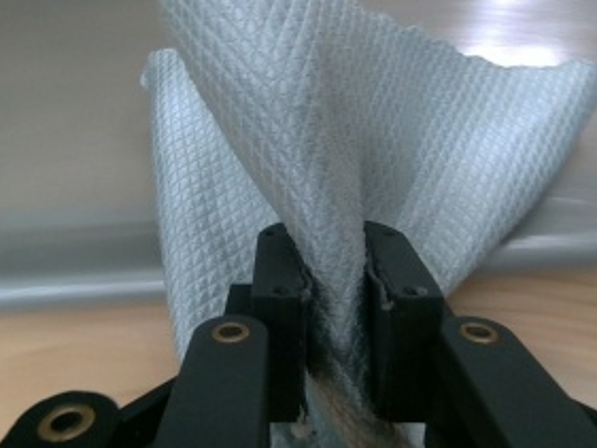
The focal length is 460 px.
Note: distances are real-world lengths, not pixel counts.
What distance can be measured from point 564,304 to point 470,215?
57 millimetres

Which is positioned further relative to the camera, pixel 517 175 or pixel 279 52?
pixel 517 175

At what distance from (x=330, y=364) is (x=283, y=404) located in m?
0.01

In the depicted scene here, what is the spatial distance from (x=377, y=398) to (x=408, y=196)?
0.07 metres

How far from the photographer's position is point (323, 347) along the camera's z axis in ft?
0.27

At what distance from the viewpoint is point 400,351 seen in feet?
0.24

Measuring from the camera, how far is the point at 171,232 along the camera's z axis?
0.12 meters

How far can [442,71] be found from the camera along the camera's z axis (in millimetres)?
149

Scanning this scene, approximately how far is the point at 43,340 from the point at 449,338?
0.457 ft

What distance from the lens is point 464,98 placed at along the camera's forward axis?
151 millimetres

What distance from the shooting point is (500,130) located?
15.0 cm

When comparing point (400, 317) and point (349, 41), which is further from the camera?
point (349, 41)

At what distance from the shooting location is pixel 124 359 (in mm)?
149

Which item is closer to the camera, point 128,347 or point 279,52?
point 279,52

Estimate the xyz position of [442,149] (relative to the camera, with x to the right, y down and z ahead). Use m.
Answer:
(0.044, -0.023, 0.142)

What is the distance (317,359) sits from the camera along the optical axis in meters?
0.08

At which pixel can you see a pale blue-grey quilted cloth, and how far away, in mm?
(351, 141), 106 mm

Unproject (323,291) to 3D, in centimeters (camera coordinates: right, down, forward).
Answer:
(0.5, 1.2, 8.4)
